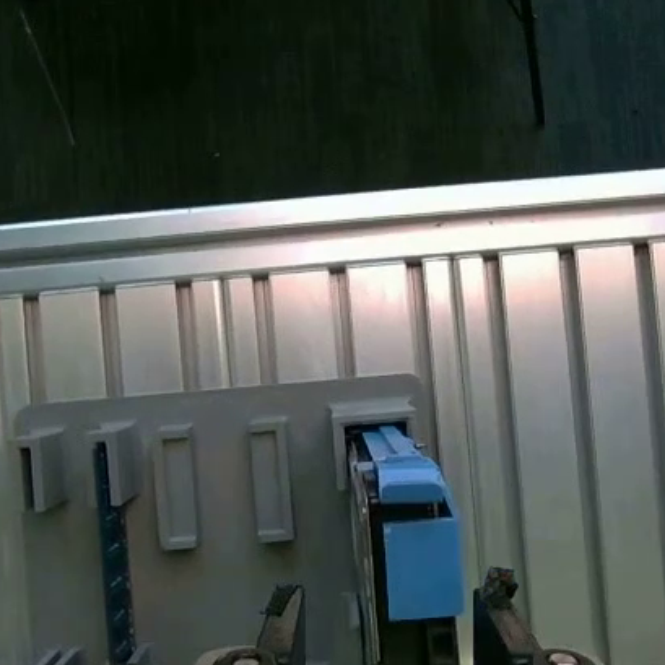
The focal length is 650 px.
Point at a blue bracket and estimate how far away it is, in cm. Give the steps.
Location: (420, 514)
Opposite edges: (382, 526), (456, 516)
Size in the image = sqrt((456 - 382)^2 + (526 - 516)^2) = 75 px
Physical size ≈ 2.0 cm
Depth = focal length * physical size / size in the image = 650 * 2.0 / 75 = 17.3 cm
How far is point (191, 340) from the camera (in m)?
0.331
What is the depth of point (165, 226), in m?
0.329
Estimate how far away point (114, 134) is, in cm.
113.9
